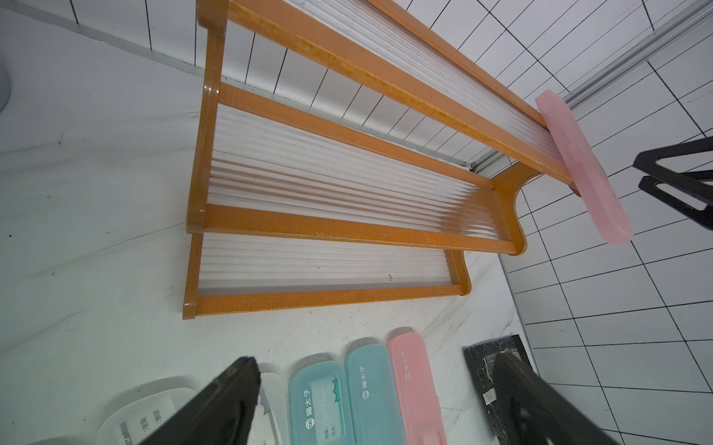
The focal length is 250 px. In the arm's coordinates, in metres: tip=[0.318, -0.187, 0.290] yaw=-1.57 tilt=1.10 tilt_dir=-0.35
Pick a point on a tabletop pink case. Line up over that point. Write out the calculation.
Tabletop pink case: at (419, 405)
Spot straight below the gripper: (233, 372)
Error right in the picture ≈ 0.288 m
Error up in the picture ≈ -0.041 m
Picture right, in the arm's axes = (cos(yaw), sin(yaw)) = (cos(-1.57), sin(-1.57)) = (0.001, -1.000)
Picture up, in the arm's axes = (-sin(yaw), cos(yaw)) = (1.000, 0.001)
Move = error right × picture right + error up × picture up = 0.288 × (0.001, -1.000) + (-0.041) × (1.000, 0.001) = (-0.041, -0.288) m
Target = tip + move = (0.318, -0.187) + (-0.041, -0.288) = (0.277, -0.475) m
Length of the move = √((-0.041)² + (-0.288)²) = 0.291 m
Already lined up (within 0.02 m)? 0.291 ≥ 0.02, so no
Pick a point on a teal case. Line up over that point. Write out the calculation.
Teal case: at (367, 362)
Spot straight below the gripper: (233, 372)
Error right in the picture ≈ 0.178 m
Error up in the picture ≈ 0.014 m
Picture right, in the arm's axes = (cos(yaw), sin(yaw)) = (cos(-1.57), sin(-1.57)) = (0.001, -1.000)
Picture up, in the arm's axes = (-sin(yaw), cos(yaw)) = (1.000, 0.001)
Move = error right × picture right + error up × picture up = 0.178 × (0.001, -1.000) + 0.014 × (1.000, 0.001) = (0.014, -0.178) m
Target = tip + move = (0.318, -0.187) + (0.014, -0.178) = (0.332, -0.365) m
Length of the move = √(0.014² + (-0.178)²) = 0.179 m
Already lined up (within 0.02 m)? 0.179 ≥ 0.02, so no
